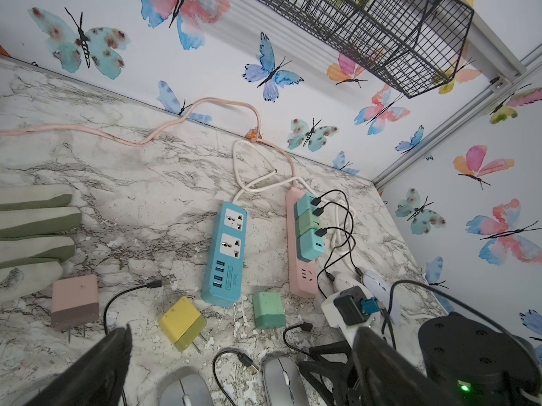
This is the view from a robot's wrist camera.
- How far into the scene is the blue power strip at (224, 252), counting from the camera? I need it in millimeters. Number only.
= 350
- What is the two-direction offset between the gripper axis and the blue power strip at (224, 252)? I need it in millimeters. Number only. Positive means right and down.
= -20, 129
